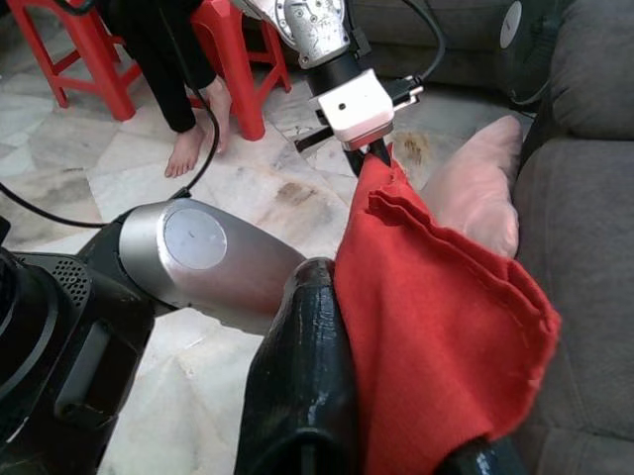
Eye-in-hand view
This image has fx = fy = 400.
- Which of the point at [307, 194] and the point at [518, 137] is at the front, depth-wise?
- The point at [518, 137].
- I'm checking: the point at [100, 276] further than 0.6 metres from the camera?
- No.
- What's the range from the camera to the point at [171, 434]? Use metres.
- Approximately 0.927 metres.
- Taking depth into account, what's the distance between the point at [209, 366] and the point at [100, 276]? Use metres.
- Approximately 0.813 metres.
